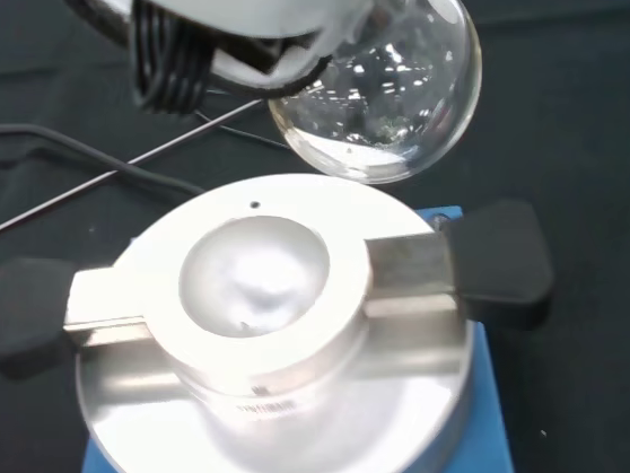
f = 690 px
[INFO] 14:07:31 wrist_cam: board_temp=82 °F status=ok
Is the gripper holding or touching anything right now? I can't tell, as no gripper fingers are clearly visible in the frame.
Tell me the distance between the camera and the point located at (262, 308). Measure in inches. Tell me briefly. That's 9.7 inches.
What's the distance to the surface at (464, 236) from the camera position? Measure in inches. Tell me briefly. 9.1 inches or so.
What distance separates the surface at (101, 180) from the camera? Measure in inches. Tell me briefly. Depth: 17.6 inches.
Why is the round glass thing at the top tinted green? It isn't green, the glass is clear.
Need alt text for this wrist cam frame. A shiny metal device with two black handles sits on a dark surface, with a clear round glass object behind it.
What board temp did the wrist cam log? It logged a board temp of 82 °F.
How far is the surface at (453, 374) from where the picture was taken? Measure in inches. Tell me briefly. It's 9.0 inches away.
